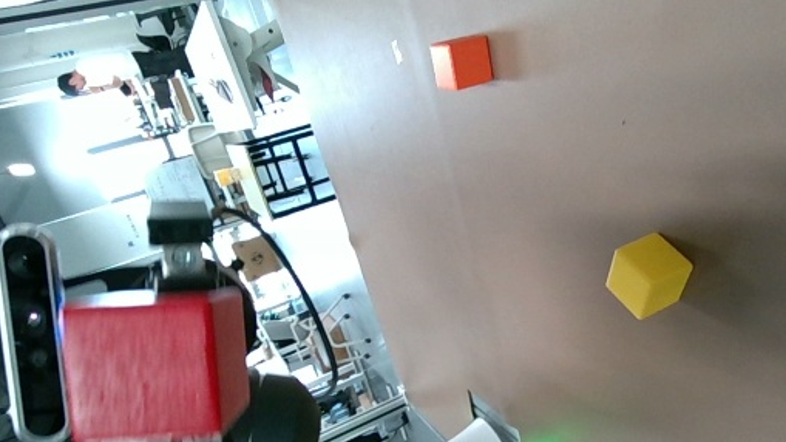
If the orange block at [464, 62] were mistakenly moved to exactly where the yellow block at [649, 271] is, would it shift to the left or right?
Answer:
Right
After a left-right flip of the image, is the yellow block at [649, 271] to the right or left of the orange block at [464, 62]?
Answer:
Left
